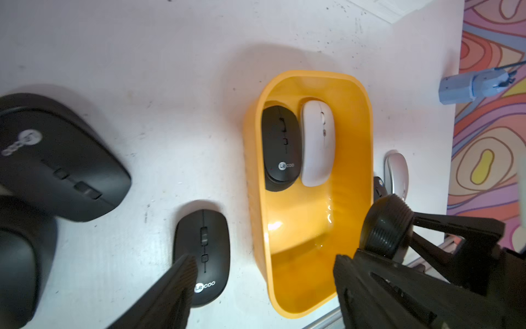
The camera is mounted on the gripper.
Which way should the wrist shift in the image, right or left, to go from hovering above the black mouse at [280, 125] to hovering above the black mice at [201, 231]? Left.
Tallying items from right to left across the image, does the white mouse at [318, 134] get tallied before the silver mouse at [397, 173]? No.
Cropping steadily from the right border, which object starts losing pixels first: the black mouse at [280, 125] or the silver mouse at [397, 173]? The silver mouse.
Which way, right or left, should a helper shove the white mouse at [318, 134], as seen by the camera, so the gap between it and the gripper shrinks? Left.
Under the rule 'ignore the black mice at [201, 231] unless it is the nearer of it and the silver mouse at [397, 173] to the lens', is the black mice at [201, 231] ignored? No.
With pixel rows counted downward from the top edge, which has the smaller row number, the black mouse at [280, 125] or the black mice at [201, 231]? The black mouse.
